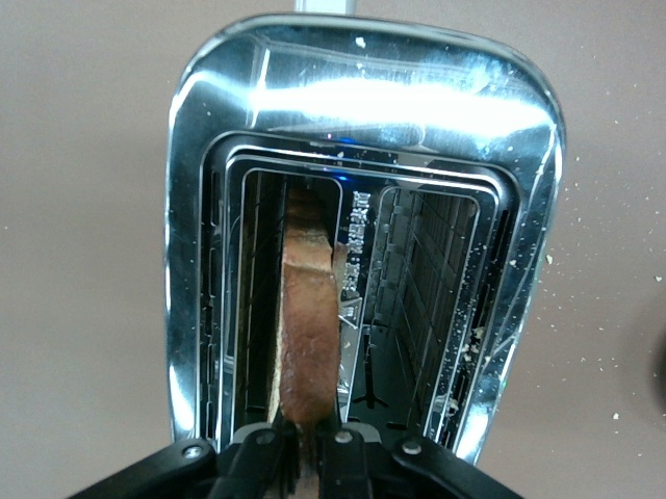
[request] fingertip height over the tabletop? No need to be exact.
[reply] Around 20 cm
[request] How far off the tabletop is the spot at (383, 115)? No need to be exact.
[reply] Around 19 cm
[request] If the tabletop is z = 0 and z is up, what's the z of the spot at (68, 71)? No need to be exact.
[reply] Around 0 cm
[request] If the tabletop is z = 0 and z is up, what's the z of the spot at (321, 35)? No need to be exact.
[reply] Around 18 cm
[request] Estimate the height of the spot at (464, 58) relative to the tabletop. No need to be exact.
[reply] Around 18 cm
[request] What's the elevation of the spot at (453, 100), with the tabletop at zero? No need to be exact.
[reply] Around 18 cm
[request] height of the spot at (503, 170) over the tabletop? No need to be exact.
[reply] Around 18 cm
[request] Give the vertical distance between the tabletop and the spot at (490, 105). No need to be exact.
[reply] Around 18 cm
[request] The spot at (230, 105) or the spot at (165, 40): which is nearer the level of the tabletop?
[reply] The spot at (165, 40)
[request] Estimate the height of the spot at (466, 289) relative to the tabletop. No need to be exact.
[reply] Around 18 cm
